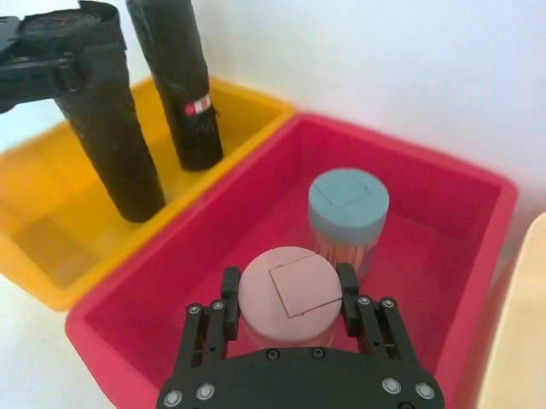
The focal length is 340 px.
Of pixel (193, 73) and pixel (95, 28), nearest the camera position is pixel (95, 28).
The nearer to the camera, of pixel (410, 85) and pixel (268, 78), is pixel (410, 85).
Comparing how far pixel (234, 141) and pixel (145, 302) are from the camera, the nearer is pixel (145, 302).
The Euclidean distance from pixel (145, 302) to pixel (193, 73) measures 18.1 cm.
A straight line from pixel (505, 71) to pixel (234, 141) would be 23.9 cm long.
